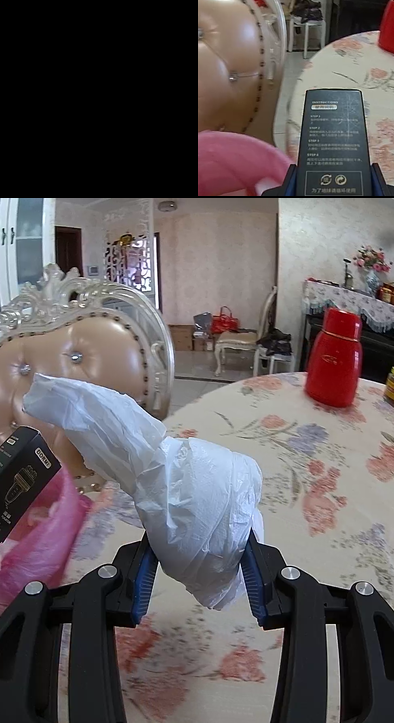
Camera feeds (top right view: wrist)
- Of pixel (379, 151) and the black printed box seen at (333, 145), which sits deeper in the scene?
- Pixel (379, 151).
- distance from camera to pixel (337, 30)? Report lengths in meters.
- 2.317 m.
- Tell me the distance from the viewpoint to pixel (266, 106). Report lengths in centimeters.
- 57.3 cm.
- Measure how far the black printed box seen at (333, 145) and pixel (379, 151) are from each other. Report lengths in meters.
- 0.220 m.
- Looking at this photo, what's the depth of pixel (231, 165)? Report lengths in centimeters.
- 30.3 cm.
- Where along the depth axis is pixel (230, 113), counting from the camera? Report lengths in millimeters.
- 502 mm.
